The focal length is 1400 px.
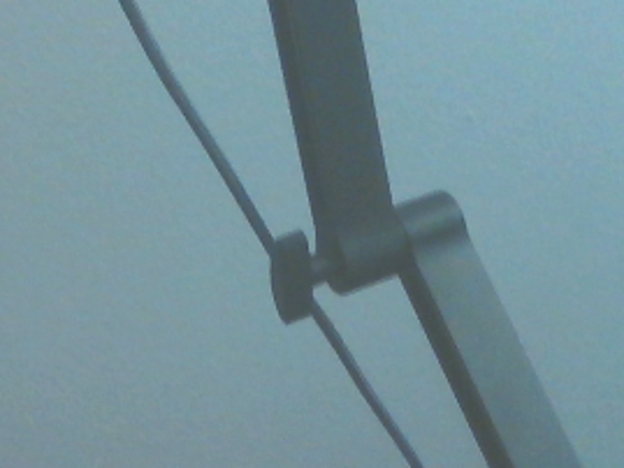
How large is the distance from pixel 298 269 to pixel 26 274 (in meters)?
0.214

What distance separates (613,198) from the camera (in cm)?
93.8

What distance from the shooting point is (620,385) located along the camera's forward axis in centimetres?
102.5

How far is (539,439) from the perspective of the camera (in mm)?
577

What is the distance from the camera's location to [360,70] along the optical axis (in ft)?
1.890

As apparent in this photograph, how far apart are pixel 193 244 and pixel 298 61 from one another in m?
0.243

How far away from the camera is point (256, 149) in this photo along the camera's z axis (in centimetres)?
77.4

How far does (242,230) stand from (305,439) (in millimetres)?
166

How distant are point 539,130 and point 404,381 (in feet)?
0.591

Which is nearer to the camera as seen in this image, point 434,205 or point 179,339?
point 434,205

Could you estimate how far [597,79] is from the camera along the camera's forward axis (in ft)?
2.910

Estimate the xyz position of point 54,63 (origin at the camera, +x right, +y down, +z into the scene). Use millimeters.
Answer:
(-127, -85, 698)

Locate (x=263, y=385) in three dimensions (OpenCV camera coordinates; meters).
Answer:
(-0.029, 0.093, 0.854)

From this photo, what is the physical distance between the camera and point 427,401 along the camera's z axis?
3.081 ft

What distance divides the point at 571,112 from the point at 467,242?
0.305 m

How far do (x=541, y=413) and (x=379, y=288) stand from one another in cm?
29.9

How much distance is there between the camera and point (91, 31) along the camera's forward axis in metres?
0.700

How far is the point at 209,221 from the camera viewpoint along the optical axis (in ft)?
2.572

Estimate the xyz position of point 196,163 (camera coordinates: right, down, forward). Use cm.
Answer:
(-6.3, -3.8, 76.3)

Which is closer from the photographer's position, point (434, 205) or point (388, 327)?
point (434, 205)
